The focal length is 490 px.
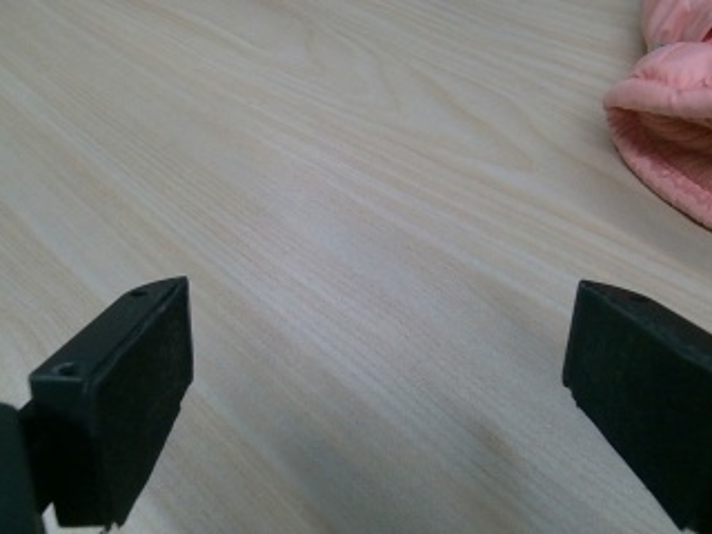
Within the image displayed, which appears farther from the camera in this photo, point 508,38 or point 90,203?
point 508,38

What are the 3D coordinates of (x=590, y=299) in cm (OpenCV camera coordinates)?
(4.0, 0.6, 8.5)

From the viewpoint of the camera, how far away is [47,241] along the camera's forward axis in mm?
157

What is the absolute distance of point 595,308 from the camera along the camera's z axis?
8.4 cm

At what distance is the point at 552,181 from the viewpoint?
172mm

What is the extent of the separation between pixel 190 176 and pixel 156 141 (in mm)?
25

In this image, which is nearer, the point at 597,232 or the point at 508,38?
the point at 597,232

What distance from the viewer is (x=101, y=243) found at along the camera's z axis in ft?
0.513

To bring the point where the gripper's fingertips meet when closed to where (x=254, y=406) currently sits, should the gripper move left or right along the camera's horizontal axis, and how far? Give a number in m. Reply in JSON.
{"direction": "left", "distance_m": 0.030}

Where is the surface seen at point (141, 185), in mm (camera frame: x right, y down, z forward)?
(-77, -29, 170)

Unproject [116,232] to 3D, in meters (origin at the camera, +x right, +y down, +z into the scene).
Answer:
(-0.081, -0.012, 0.159)

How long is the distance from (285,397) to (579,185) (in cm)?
12.2

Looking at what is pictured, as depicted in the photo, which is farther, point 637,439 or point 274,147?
point 274,147

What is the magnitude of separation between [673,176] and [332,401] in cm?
13.3

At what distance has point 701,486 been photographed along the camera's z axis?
6.4cm

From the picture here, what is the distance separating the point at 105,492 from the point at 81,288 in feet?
0.333

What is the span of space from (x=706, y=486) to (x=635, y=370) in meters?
0.017

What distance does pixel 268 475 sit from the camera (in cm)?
11.9

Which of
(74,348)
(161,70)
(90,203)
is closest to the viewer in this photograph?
(74,348)

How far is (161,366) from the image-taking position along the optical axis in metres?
0.079

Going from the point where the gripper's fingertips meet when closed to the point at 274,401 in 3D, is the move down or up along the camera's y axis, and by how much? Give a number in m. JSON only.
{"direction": "down", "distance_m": 0.030}

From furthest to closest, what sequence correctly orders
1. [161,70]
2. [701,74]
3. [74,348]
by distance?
[161,70]
[701,74]
[74,348]

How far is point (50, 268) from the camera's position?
151 mm

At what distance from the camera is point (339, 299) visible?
14.6cm

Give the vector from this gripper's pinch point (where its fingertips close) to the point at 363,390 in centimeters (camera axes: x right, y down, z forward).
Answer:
(-0.1, 2.7, 1.8)

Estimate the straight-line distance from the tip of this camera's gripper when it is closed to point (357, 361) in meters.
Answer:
0.030

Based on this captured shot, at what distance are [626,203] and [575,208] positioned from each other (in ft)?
0.057
